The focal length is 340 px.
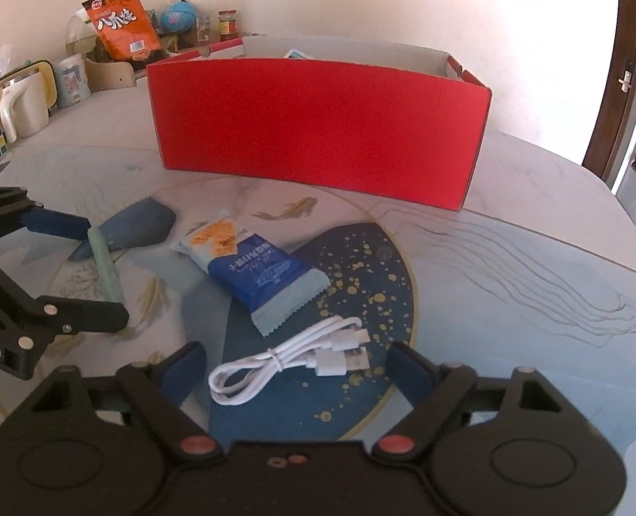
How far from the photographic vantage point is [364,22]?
36.19 inches

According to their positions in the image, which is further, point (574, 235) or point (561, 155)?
point (561, 155)

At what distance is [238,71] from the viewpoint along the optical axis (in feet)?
0.725

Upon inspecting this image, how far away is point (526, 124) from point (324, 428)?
3.981ft

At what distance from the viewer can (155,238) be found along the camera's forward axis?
0.224m

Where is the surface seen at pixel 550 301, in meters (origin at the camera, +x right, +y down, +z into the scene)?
(0.166, 0.029, 0.195)

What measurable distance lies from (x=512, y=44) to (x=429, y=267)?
1.066 m

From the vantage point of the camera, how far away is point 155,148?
346mm

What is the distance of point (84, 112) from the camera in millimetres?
521

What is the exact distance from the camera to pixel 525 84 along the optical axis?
0.855 metres

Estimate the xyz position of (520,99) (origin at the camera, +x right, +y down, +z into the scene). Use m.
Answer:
(0.691, -0.540, 0.895)

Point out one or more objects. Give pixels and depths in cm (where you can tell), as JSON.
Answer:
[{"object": "coiled white cable", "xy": [288, 359]}, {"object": "orange snack bag", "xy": [123, 23], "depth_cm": 57.3}, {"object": "kettle", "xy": [21, 105]}]

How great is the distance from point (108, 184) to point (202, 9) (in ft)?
3.960

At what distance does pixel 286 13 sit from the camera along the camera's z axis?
96.7 centimetres

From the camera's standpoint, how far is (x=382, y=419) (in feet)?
0.453

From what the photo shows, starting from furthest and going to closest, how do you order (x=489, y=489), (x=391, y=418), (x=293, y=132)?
(x=293, y=132) → (x=391, y=418) → (x=489, y=489)

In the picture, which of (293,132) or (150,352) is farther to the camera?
(293,132)

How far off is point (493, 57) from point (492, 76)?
72 millimetres
